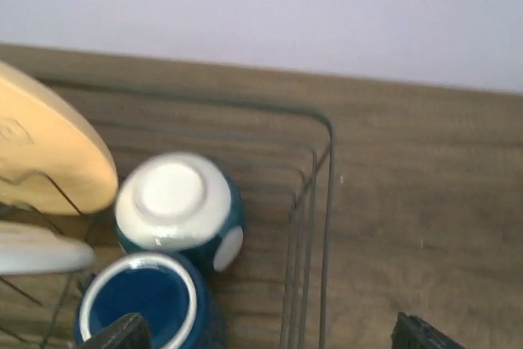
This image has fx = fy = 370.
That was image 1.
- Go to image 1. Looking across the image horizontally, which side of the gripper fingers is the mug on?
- Left.
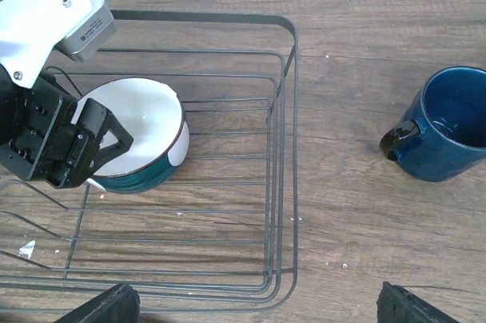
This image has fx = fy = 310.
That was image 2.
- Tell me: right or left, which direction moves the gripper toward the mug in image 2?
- Right.
